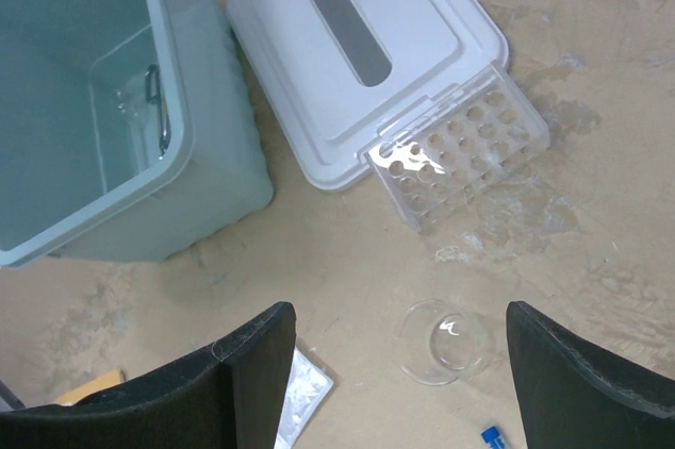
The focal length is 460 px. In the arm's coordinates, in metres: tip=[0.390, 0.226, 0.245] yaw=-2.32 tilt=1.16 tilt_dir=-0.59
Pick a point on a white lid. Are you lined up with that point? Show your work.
White lid: at (318, 52)
Going straight down, the gripper lands at: (504, 346)
Error right in the picture ≈ -0.162 m
Error up in the picture ≈ 0.284 m
Picture right, in the arm's axes = (cos(yaw), sin(yaw)) = (cos(-2.32), sin(-2.32)) = (-0.681, -0.732)
Picture up, in the arm's axes = (-sin(yaw), cos(yaw)) = (0.732, -0.681)
Move = error right × picture right + error up × picture up = -0.162 × (-0.681, -0.732) + 0.284 × (0.732, -0.681) = (0.318, -0.075) m
Goal = tip + move = (0.390, 0.226) + (0.318, -0.075) = (0.708, 0.151) m
Distance to move = √(0.318² + (-0.075)²) = 0.327 m
Lined up (within 0.02 m)? 0.327 ≥ 0.02, so no
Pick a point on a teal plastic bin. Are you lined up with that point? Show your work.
Teal plastic bin: at (115, 192)
Going straight down, the gripper lands at: (504, 346)
Error right in the picture ≈ -0.249 m
Error up in the picture ≈ 0.105 m
Picture right, in the arm's axes = (cos(yaw), sin(yaw)) = (cos(-2.32), sin(-2.32)) = (-0.681, -0.732)
Picture up, in the arm's axes = (-sin(yaw), cos(yaw)) = (0.732, -0.681)
Move = error right × picture right + error up × picture up = -0.249 × (-0.681, -0.732) + 0.105 × (0.732, -0.681) = (0.246, 0.111) m
Goal = tip + move = (0.390, 0.226) + (0.246, 0.111) = (0.636, 0.337) m
Distance to move = √(0.246² + 0.111²) = 0.270 m
Lined up (within 0.02 m)? 0.270 ≥ 0.02, so no
